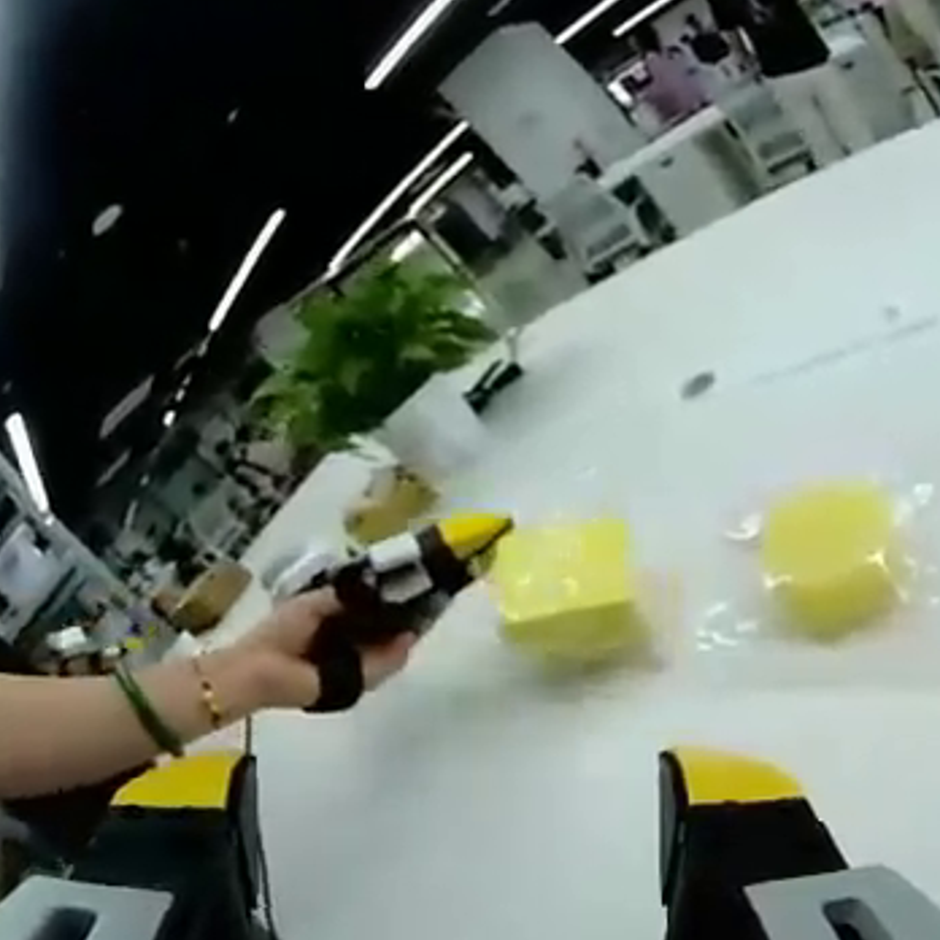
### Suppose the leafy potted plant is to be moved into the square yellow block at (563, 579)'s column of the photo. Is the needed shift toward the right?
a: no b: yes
b: yes

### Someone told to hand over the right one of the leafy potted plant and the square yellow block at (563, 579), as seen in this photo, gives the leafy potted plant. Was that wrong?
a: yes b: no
a: yes

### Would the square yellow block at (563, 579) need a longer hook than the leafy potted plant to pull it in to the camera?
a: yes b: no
b: no

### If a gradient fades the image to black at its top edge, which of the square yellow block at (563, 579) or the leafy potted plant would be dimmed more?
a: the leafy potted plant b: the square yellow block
a: the leafy potted plant

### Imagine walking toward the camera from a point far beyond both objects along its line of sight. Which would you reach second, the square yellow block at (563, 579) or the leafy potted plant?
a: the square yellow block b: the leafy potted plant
a: the square yellow block

